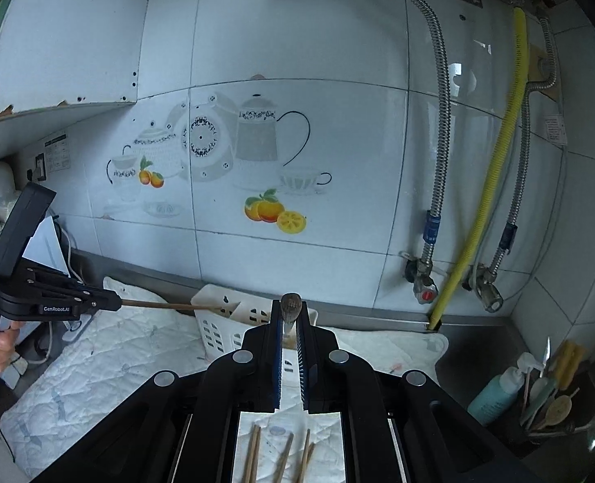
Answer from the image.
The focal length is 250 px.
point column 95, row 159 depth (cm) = 40.5
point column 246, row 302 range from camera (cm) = 40.4
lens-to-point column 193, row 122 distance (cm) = 34.8
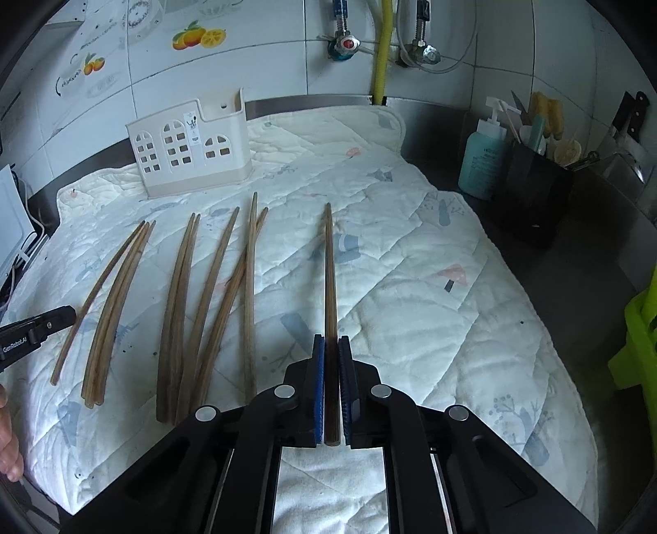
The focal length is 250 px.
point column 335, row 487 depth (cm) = 9.2
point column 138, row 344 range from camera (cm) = 14.8
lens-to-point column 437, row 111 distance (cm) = 35.8
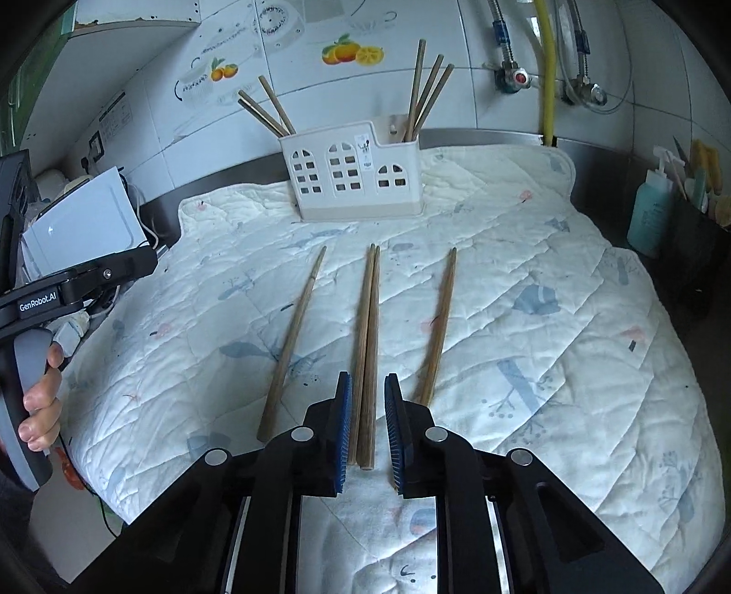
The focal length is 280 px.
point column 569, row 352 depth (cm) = 16.3
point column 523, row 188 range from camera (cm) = 36.9
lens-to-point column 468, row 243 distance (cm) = 29.5
